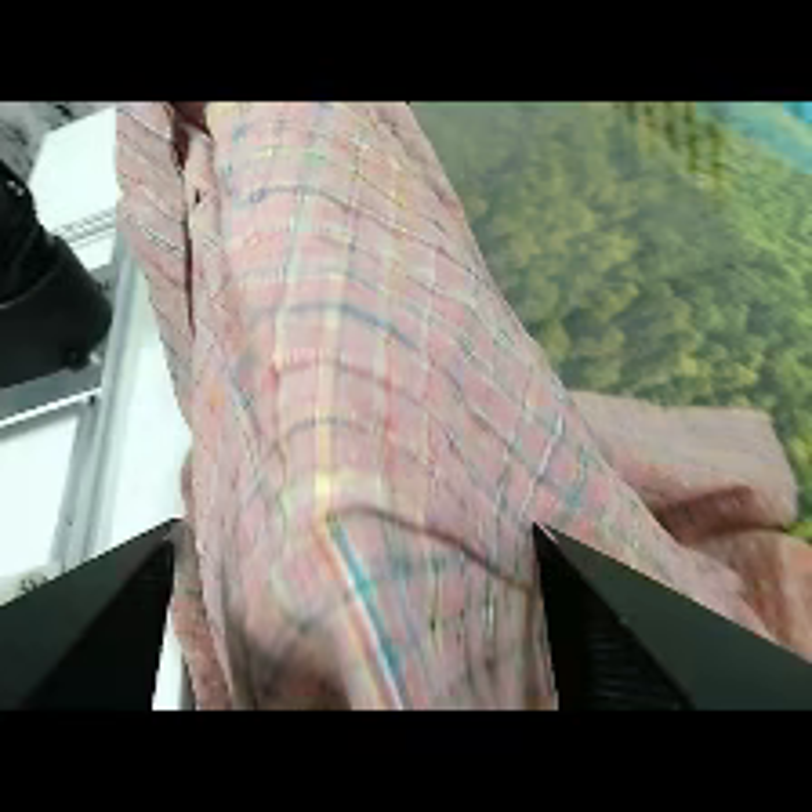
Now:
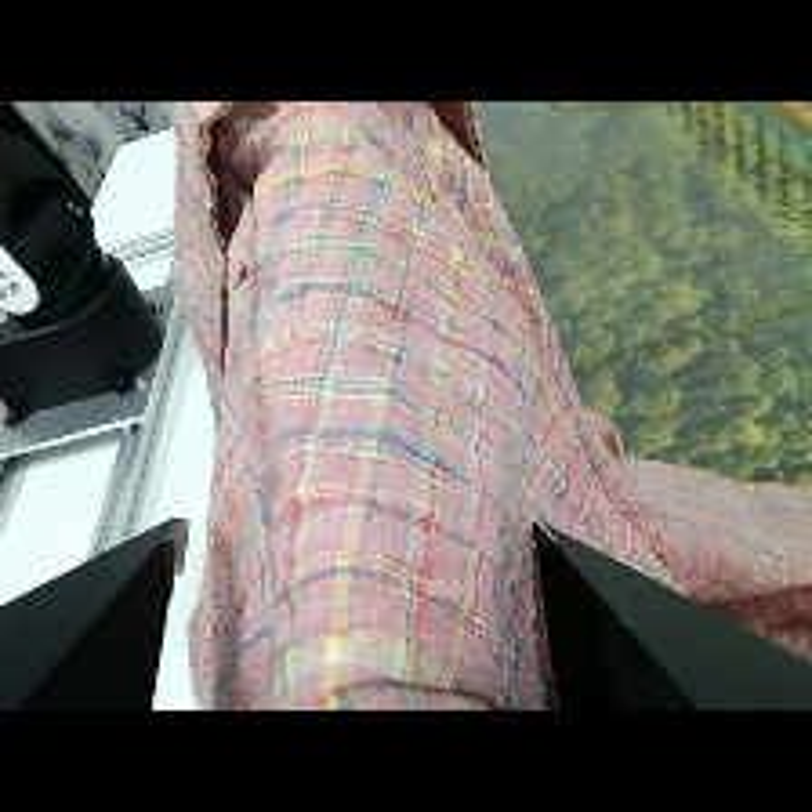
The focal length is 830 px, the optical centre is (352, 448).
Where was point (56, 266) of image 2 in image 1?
[1, 245]
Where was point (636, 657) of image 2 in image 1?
on the gripper
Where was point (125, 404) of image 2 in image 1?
[80, 378]
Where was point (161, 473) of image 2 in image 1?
[122, 442]
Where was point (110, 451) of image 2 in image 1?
[70, 424]
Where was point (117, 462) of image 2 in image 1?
[78, 434]
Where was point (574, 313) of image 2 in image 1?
[520, 269]
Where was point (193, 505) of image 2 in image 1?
[158, 469]
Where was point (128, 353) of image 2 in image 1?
[81, 328]
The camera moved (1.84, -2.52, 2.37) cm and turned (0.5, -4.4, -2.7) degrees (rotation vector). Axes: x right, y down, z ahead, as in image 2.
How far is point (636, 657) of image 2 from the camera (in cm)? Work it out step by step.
In image 1: it moves with the camera, so can't triangulate
Depth ≈ 10.0 cm
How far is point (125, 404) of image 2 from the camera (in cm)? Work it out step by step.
In image 1: (80, 378)
Lens distortion: small
Without the rotation = (80, 378) rotated by (-0.5, 4.4, 2.7) degrees = (152, 376)
Shift in y = 376 - 404 = -28 px
Pixels from centre = 376 - 448 = -72 px
Depth = (focal length * move down - pixels from centre * move ahead) / shift = (830 * (-2.52) - (-72) * 2.37) / (-28) = (-2091.6 - (-170.64)) / (-28) = -1920.96 / (-28) = 68.6 cm
